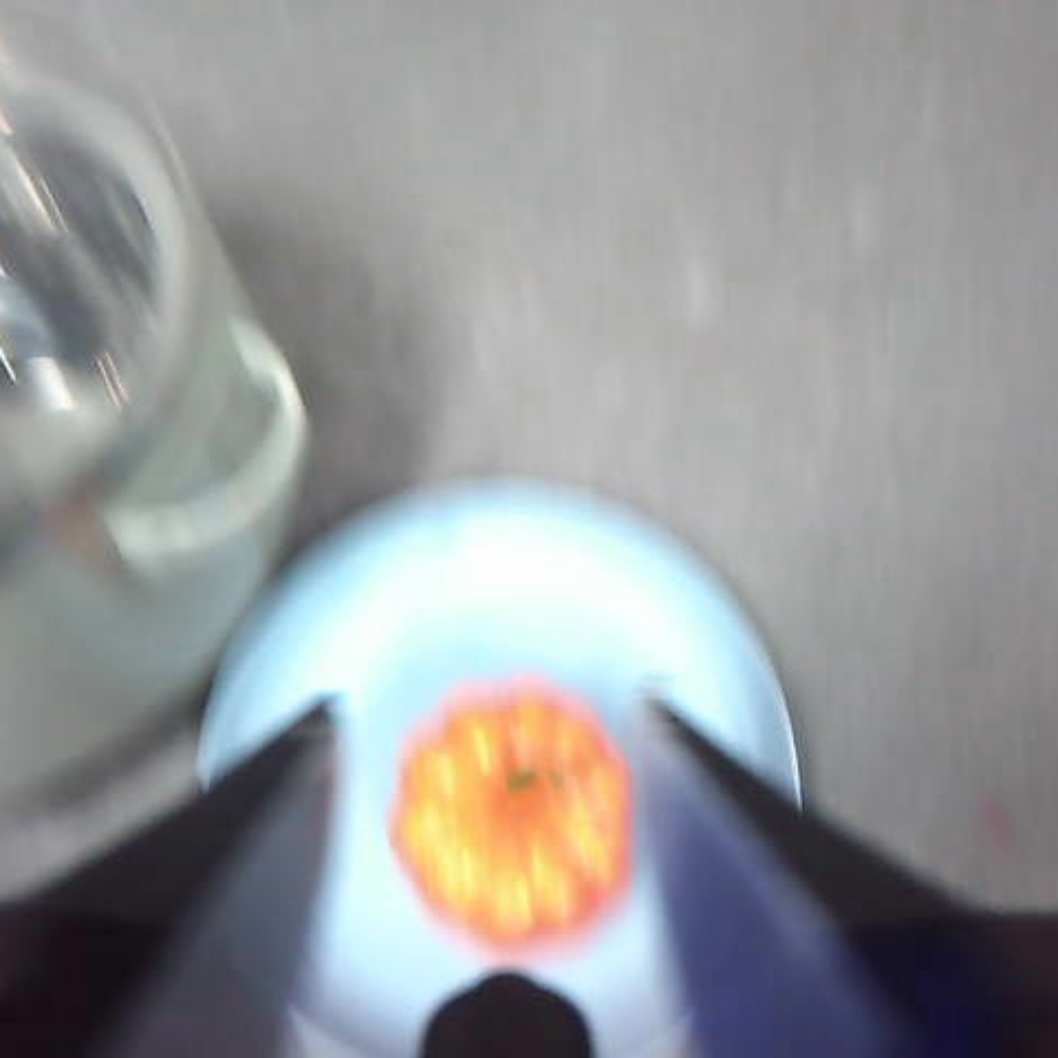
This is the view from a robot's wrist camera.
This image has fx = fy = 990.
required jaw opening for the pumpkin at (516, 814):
7.2 centimetres.
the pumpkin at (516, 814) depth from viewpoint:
29.3 centimetres.
